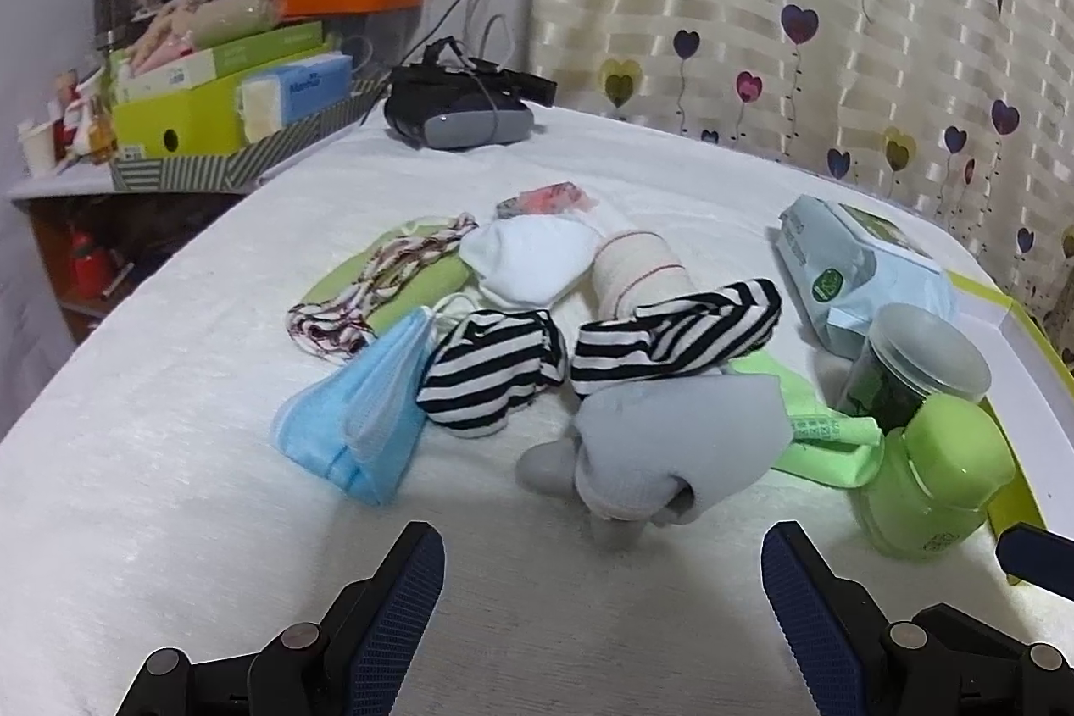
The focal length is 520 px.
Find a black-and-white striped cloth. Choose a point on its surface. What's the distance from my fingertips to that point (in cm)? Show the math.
Where the fingertips would meet: at (598, 527), depth ~ 13.1 cm
Black-and-white striped cloth: at (692, 333), depth ~ 18.4 cm
Forward = object depth - fingertip depth = 18.4 - 13.1 = 5.3 cm
Right of the fingertips ~ 3.3 cm
Down from the fingertips ~ -5.5 cm
Total distance = sqrt(forward**2 + right**2 + down**2) = sqrt(5.3**2 + 3.3**2 + (-5.5)**2) = 8.3 cm
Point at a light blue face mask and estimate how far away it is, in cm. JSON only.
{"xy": [353, 429], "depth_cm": 16.3}
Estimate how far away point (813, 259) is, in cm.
31.6
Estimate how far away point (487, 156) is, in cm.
44.0
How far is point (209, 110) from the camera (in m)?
0.35
